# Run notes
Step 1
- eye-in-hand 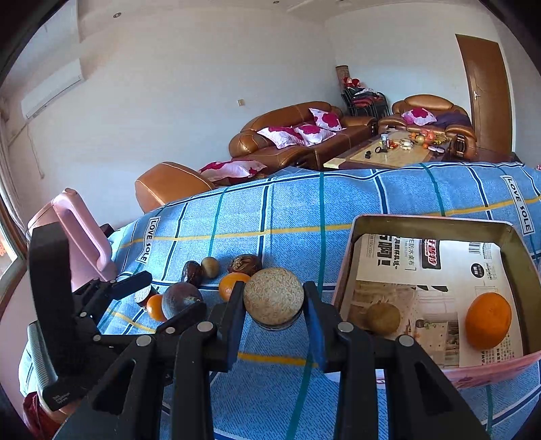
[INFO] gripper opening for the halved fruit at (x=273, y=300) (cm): 3
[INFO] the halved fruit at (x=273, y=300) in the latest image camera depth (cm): 10
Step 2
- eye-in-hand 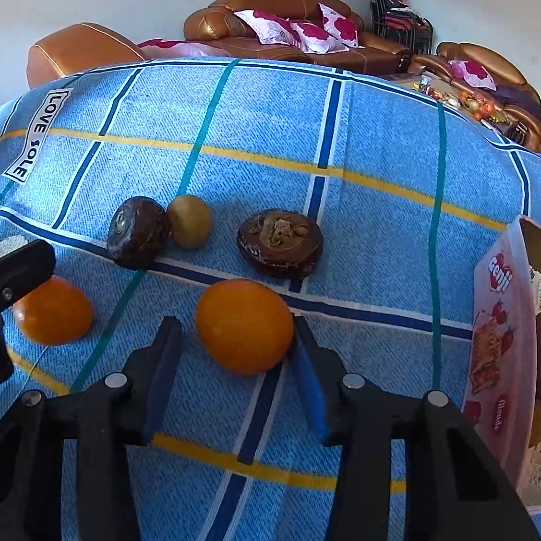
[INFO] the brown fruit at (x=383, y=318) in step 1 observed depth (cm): 13
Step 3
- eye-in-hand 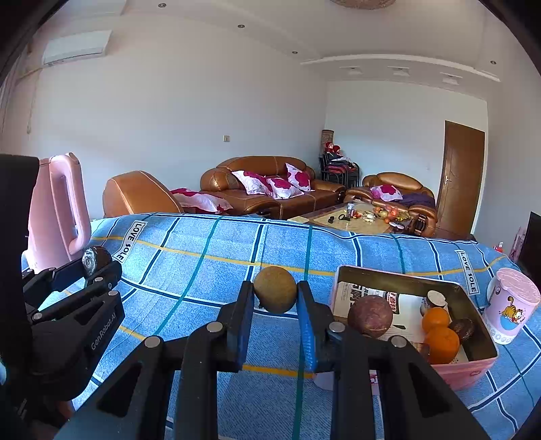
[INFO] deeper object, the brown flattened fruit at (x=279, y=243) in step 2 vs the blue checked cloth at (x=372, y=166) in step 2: blue checked cloth
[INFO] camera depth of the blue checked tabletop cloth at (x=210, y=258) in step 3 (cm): 30
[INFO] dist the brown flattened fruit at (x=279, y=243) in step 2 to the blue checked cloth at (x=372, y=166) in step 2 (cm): 8
